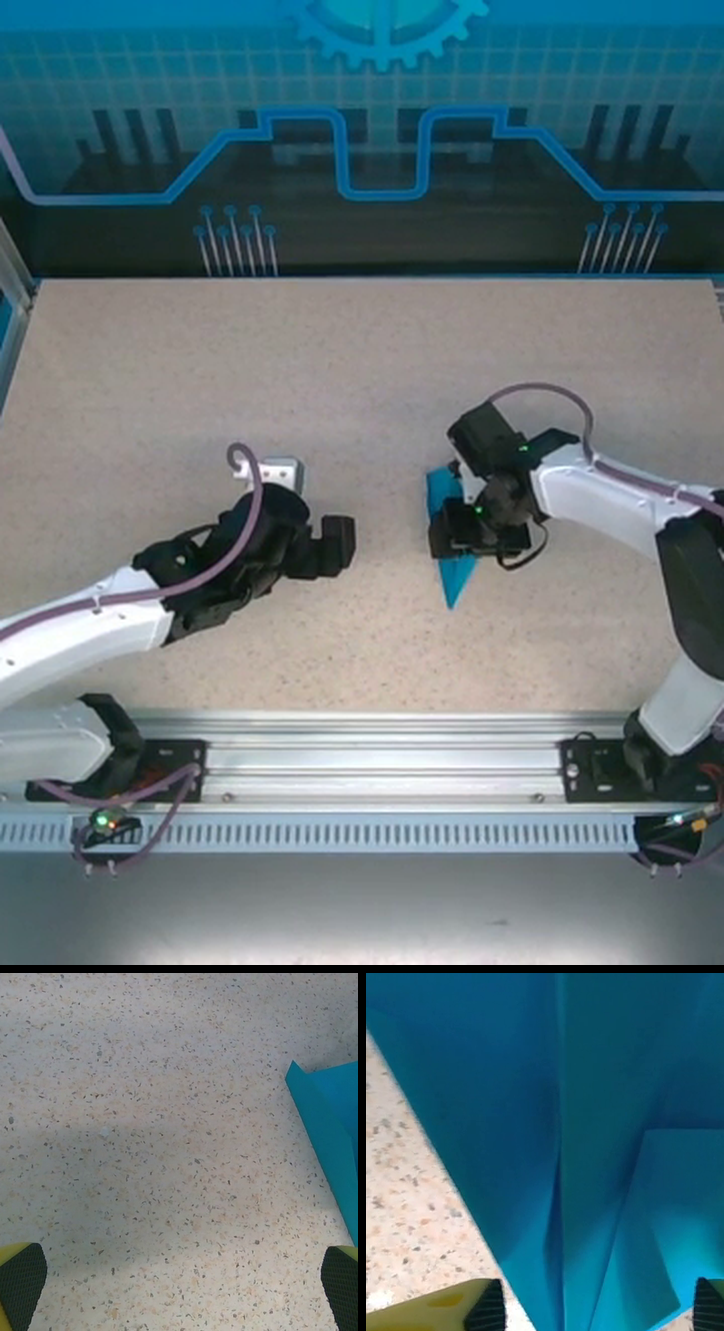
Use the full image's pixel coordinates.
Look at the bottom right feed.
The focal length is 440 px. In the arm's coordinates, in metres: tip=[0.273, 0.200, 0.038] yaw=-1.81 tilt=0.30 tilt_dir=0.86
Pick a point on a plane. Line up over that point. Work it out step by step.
Plane: pixel (681, 1034)
Where the gripper would land: (617, 1257)
Offset right in the image ≈ 0.013 m
Offset up in the image ≈ 0.054 m
Image right, in the arm's axes = (cos(yaw), sin(yaw)) = (cos(-1.81), sin(-1.81)) = (-0.237, -0.972)
Image up, in the arm's axes = (-sin(yaw), cos(yaw)) = (0.972, -0.237)
Move = offset right × image right + offset up × image up = 0.013 × (-0.237, -0.972) + 0.054 × (0.972, -0.237) = (0.049, -0.025) m
Goal = tip + move = (0.273, 0.200) + (0.049, -0.025) = (0.322, 0.175) m
Distance to move = √(0.049² + (-0.025)²) = 0.055 m
Lined up before the move (within 0.02 m)? 0.055 ≥ 0.02, so no
